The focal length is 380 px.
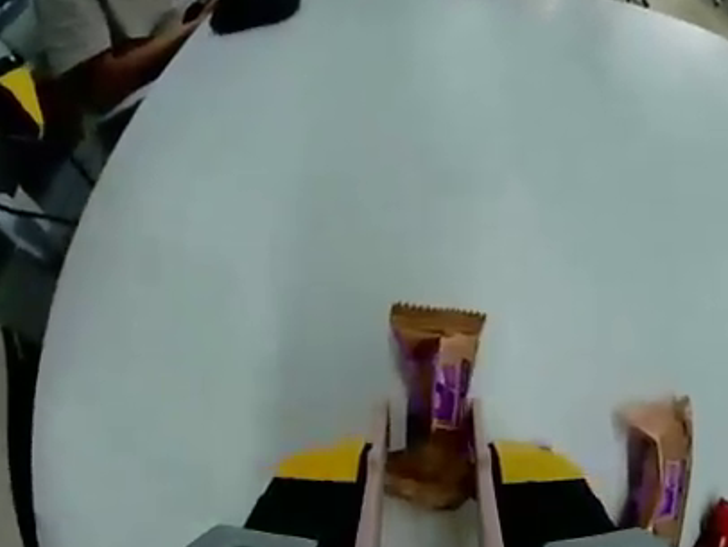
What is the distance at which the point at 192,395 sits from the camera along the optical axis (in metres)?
0.17

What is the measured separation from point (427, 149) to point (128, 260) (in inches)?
7.70

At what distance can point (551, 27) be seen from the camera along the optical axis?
251 mm

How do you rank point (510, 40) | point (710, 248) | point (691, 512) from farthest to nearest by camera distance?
point (510, 40)
point (710, 248)
point (691, 512)

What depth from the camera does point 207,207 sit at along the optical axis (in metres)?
0.21

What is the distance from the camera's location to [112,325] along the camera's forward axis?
0.19 metres

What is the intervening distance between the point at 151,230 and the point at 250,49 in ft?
0.61

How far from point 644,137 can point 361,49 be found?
0.22 m

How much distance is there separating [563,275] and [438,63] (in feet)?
0.58

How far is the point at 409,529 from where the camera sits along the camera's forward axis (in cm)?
12.9

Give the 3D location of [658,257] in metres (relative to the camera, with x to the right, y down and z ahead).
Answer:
(0.155, -0.008, 0.157)

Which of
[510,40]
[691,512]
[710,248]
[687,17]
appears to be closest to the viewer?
[691,512]

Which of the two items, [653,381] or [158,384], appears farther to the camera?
[158,384]

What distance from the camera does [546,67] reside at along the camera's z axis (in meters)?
0.23

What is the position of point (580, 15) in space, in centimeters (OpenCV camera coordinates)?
(19.7, -25.4, 26.0)

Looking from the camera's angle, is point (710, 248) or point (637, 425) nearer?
point (637, 425)

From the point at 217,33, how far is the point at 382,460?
394 millimetres

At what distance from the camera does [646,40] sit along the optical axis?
23.9 centimetres

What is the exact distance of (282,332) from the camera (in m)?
0.17

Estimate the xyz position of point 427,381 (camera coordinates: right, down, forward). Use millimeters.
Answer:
(24, 42, 141)

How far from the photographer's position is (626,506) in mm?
113

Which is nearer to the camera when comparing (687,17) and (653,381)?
(653,381)

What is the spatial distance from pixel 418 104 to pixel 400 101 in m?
0.01
